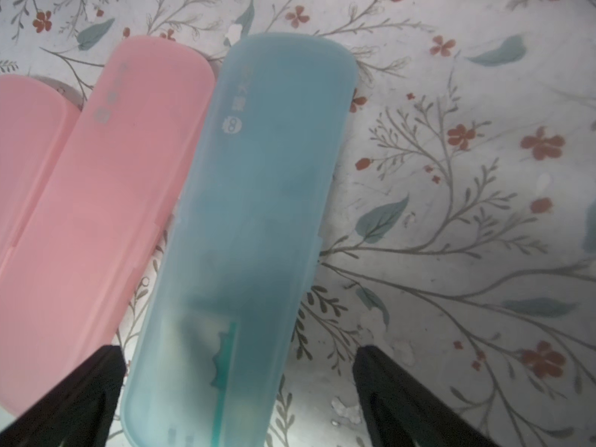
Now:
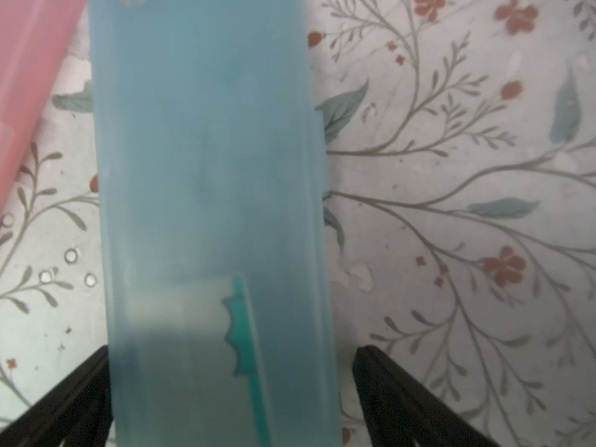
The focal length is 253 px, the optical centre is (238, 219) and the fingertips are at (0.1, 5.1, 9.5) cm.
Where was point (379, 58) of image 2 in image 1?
[417, 178]
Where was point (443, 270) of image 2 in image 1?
[480, 356]
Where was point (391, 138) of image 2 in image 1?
[429, 241]
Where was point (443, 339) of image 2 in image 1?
[482, 418]
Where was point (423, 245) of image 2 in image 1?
[460, 331]
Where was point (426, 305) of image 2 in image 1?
[464, 385]
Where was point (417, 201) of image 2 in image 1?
[453, 293]
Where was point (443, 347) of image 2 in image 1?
[483, 426]
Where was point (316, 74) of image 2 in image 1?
[365, 189]
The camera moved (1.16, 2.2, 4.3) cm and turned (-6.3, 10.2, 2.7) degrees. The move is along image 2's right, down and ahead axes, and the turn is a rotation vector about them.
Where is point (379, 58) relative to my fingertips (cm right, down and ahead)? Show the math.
In image 1: (417, 178)
Lens distortion: small, but non-square pixels can throw off triangulation
Depth: about 10.5 cm
Right of the camera: about 5.9 cm
Down from the camera: about -6.2 cm
From the fingertips = (right, down, depth) - fingertips = (5.9, -6.2, 10.5) - (0.1, 5.1, 9.5) = (5.8, -11.3, 1.0) cm
Is that point where the fingertips would close? no
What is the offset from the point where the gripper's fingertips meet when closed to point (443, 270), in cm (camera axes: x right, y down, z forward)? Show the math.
In image 1: (480, 356)
Lens distortion: small
Without the rotation = (480, 356) rotated by (6.3, -10.2, -2.7) degrees = (402, 298)
Shift in x = 402 - 443 = -41 px
Pixels from centre = 402 - 238 = 164 px
Depth = (focal length * move right - pixels from centre * move ahead) / shift = (253 * 1.16 - 164 * 4.3) / (-41) = (293.48 - 705.2) / (-41) = -411.72 / (-41) = 10.0 cm
Right of the camera = (x - centre x) * depth / focal length = (443 - 238) * 10.0 / 253 = 8.1 cm
Down from the camera = (y - centre y) * depth / focal length = (270 - 219) * 10.0 / 253 = 2.0 cm
From the fingertips = (right, down, depth) - fingertips = (8.1, 2.0, 10.0) - (0.1, 5.1, 9.5) = (8.0, -3.1, 0.5) cm
Is that point where the fingertips would close? no
